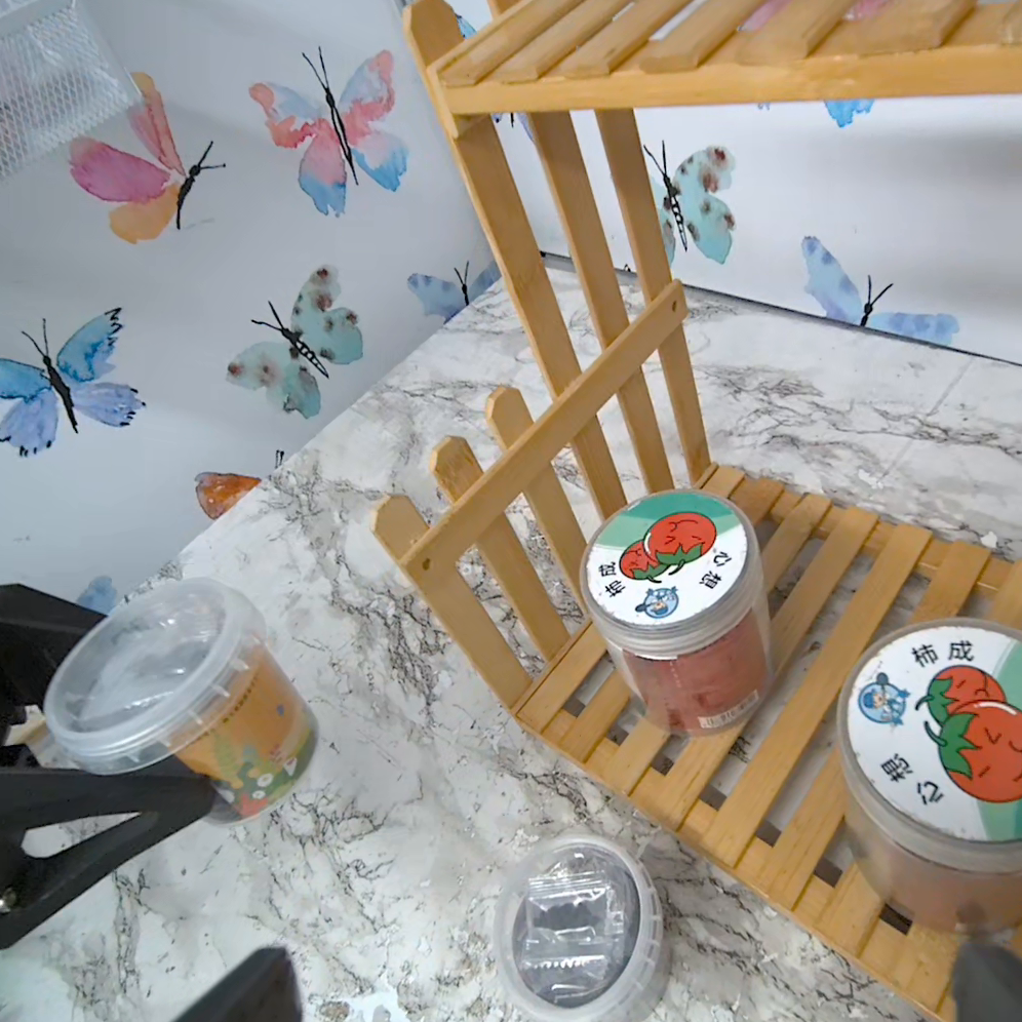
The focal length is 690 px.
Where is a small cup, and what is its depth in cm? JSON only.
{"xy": [169, 684], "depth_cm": 22.6}
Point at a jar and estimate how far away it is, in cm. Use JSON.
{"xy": [977, 748], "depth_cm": 22.8}
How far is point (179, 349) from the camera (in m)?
0.64
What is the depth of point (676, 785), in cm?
34.3
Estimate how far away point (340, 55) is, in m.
0.64
